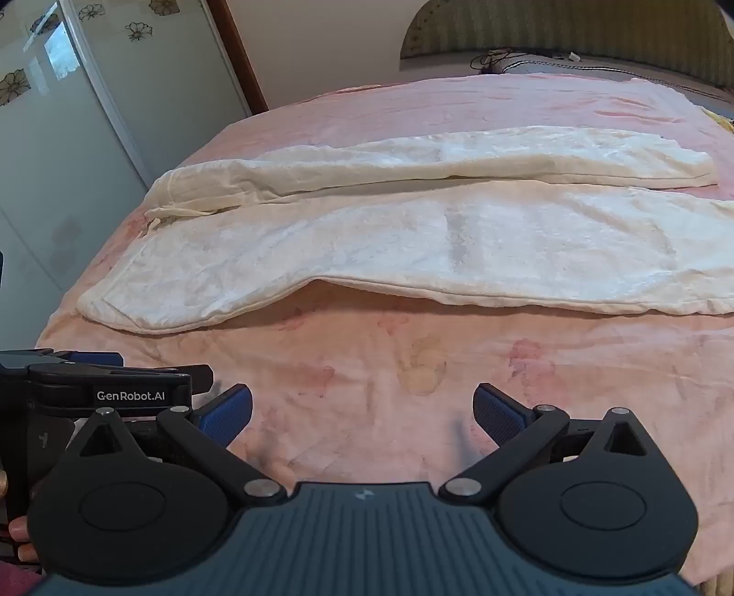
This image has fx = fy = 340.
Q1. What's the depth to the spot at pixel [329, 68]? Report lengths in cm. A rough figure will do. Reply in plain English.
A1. The spot at pixel [329, 68] sits 133cm from the camera.

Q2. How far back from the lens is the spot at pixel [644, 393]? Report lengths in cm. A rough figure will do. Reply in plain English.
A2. From where the picture was taken, the spot at pixel [644, 393] is about 15cm away.

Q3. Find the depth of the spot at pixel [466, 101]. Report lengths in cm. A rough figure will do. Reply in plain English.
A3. The range from the camera to the spot at pixel [466, 101] is 52cm.

